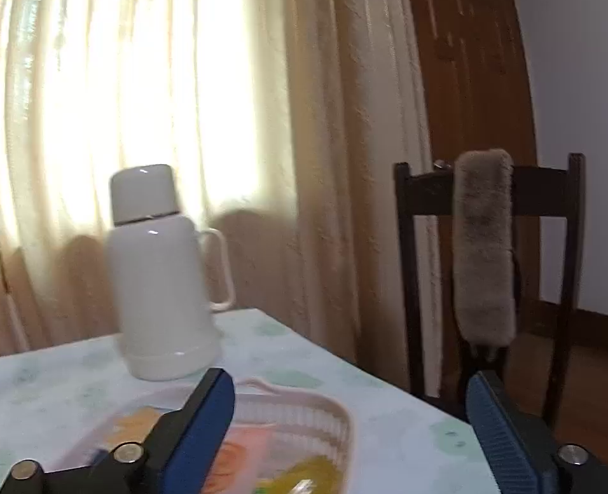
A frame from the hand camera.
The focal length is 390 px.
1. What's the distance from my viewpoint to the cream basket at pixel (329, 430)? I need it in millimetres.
around 216 millimetres
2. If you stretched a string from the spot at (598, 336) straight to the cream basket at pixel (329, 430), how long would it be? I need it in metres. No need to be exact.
around 2.14 metres
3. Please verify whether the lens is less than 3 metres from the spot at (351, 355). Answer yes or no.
yes
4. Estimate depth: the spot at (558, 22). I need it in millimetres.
around 1560 millimetres
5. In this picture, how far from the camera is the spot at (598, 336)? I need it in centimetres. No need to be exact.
around 163 centimetres
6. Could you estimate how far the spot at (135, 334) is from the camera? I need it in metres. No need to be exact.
around 0.42 metres
